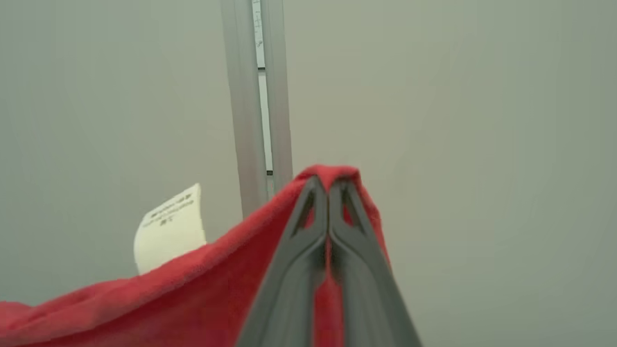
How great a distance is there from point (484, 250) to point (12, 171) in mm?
755

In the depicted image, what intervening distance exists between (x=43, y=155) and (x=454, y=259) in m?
0.66

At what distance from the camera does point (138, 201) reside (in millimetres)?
539

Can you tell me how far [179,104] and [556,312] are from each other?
1.955ft

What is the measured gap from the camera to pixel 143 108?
19.85 inches

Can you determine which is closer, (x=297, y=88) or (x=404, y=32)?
(x=404, y=32)

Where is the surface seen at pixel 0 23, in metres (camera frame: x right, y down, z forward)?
(-0.490, -0.237, 0.520)

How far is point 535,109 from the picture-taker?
1.338 ft

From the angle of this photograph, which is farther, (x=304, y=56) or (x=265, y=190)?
(x=265, y=190)

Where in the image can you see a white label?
(169, 228)

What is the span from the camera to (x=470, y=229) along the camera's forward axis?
453 millimetres

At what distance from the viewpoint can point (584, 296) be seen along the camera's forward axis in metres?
0.44

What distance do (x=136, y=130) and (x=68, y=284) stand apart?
0.32 m

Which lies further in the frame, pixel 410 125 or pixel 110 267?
pixel 110 267

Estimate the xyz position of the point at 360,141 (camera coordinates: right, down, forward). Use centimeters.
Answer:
(7.0, -4.3, 46.0)

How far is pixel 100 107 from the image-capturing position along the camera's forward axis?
0.52 m

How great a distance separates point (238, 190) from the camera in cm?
50.5

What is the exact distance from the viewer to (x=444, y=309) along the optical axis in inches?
19.12
